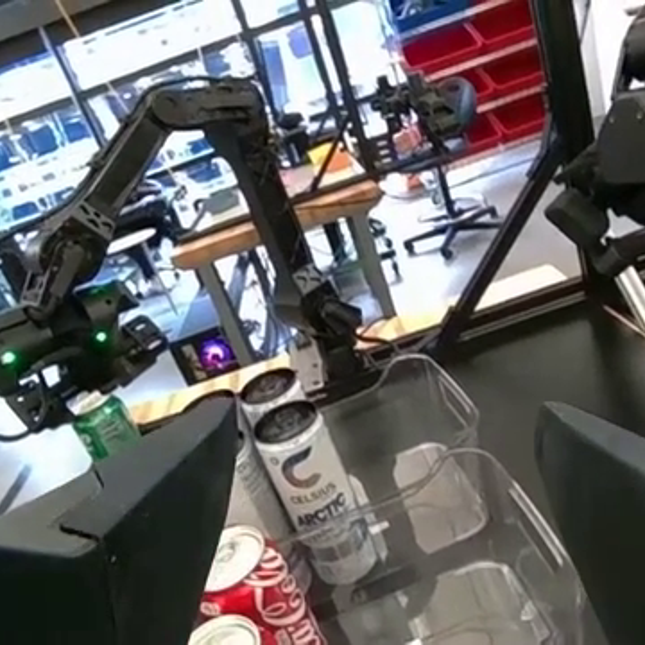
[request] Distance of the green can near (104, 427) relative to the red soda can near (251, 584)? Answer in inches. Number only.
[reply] 16.7
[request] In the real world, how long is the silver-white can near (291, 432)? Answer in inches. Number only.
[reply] 6.5
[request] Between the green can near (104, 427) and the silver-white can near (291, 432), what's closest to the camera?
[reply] silver-white can
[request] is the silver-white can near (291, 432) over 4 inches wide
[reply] No
